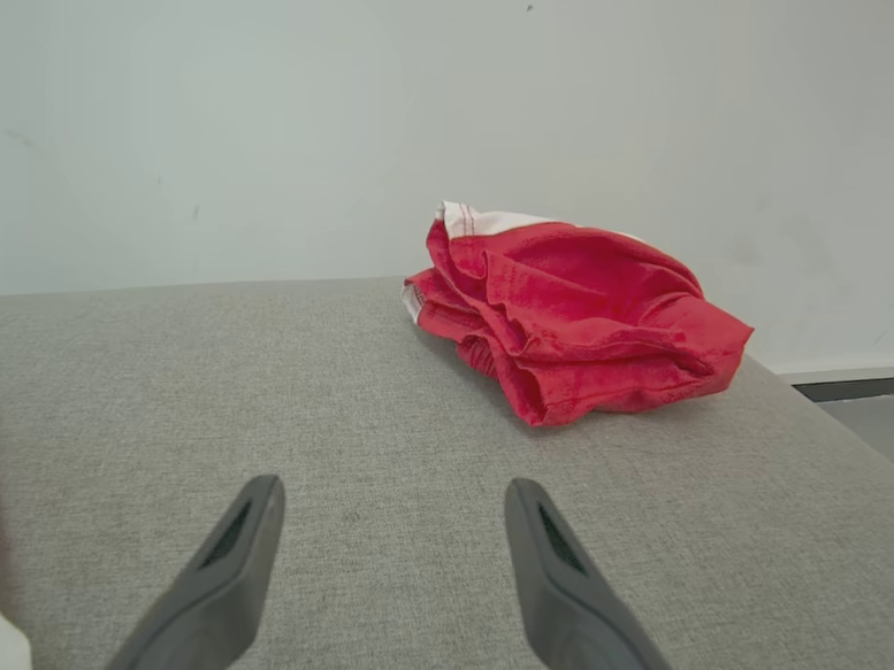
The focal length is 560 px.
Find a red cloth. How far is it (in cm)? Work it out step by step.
Pixel: (548, 289)
Edges: (406, 296), (740, 361)
Size in pixels = sqrt((740 - 406)^2 + (361 - 296)^2) = 340 px
True size: about 18.3 cm
Depth = focal length * true size / size in pixels = 560 * 18.3 / 340 = 30.1 cm
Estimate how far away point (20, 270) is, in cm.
64.7
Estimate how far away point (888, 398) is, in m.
1.148
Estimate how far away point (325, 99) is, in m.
0.604
